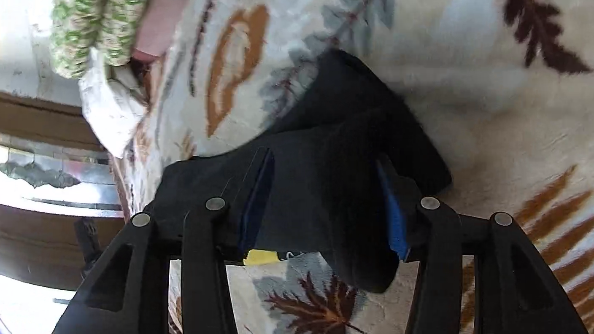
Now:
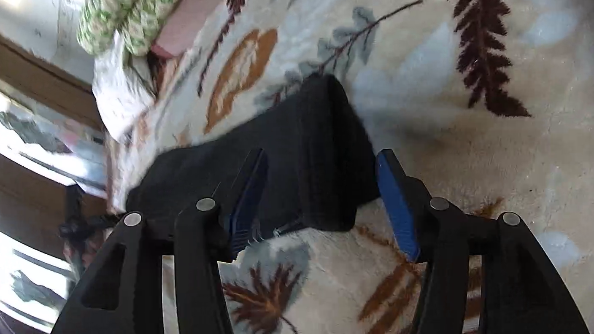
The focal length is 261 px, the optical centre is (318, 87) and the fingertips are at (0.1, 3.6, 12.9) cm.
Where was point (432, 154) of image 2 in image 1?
[495, 125]
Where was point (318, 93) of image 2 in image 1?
[343, 70]
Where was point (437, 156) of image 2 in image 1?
[501, 126]
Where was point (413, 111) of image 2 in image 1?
[463, 77]
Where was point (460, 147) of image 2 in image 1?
[525, 112]
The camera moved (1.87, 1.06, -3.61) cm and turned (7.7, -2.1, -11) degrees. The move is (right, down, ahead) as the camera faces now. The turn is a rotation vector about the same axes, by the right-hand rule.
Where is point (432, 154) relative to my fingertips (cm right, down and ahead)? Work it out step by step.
Match in image 1: (495, 125)
Lens distortion: too large to triangulate
Depth ≈ 12.9 cm
Right of the camera ≈ 6.2 cm
Down from the camera ≈ 3.7 cm
From the fingertips = (right, down, depth) - fingertips = (6.2, 3.7, 12.9) - (0.1, 3.6, 12.9) = (6.1, 0.1, 0.0) cm
Between the fingers? no
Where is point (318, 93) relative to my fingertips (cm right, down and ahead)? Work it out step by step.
Match in image 1: (343, 70)
Lens distortion: small
Corrected for the turn = (343, 70) rotated by (-7.7, 2.1, 11) degrees = (352, 111)
Parallax in x = 352 - 318 = 34 px
Pixels from centre = 352 - 318 = 34 px
Depth = (focal length · move right - pixels from centre · move ahead) / parallax = (261 · 1.87 - 34 · (-3.61)) / 34 = (488.07 - (-122.74)) / 34 = 610.81 / 34 = 18.0 cm
Right of the camera = (x - centre x) · depth / focal length = (318 - 318) · 18.0 / 261 = 0.0 cm
Down from the camera = (y - centre y) · depth / focal length = (93 - 87) · 18.0 / 261 = 0.4 cm
From the fingertips = (right, down, depth) - fingertips = (0.0, 0.4, 18.0) - (0.1, 3.6, 12.9) = (-0.1, -3.2, 5.1) cm
Between the fingers? no
